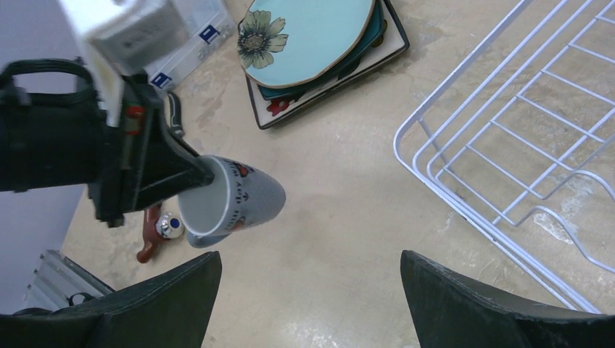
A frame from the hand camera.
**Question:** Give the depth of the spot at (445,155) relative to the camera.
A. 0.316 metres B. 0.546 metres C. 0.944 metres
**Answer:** A

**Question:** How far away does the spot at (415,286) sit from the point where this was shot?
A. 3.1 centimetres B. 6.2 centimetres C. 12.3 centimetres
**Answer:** C

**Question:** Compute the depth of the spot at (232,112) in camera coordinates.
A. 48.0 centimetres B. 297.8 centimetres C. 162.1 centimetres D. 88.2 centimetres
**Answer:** A

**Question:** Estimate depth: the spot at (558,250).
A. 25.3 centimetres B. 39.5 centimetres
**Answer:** A

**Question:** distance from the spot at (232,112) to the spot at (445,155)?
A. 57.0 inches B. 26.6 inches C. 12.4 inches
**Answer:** C

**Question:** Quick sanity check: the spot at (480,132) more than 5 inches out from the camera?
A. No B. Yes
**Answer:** B

